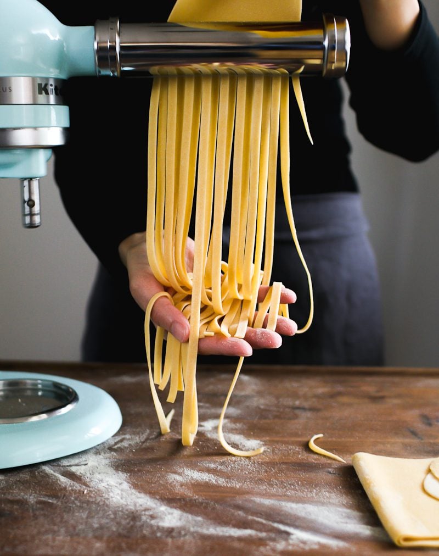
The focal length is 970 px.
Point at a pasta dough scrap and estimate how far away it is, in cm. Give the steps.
Position in the image: (322, 450)
Opposite edges: (309, 439), (345, 462)
Size in the image = √((345 − 309)² + (462 − 439)²) = 43 px
True size ≈ 3.7 cm
Distance = focal length × true size / size in the image = 970 × 3.7 / 43 = 83.5 cm
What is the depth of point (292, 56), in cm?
80.0
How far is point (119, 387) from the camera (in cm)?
100.8
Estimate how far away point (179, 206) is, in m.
0.875
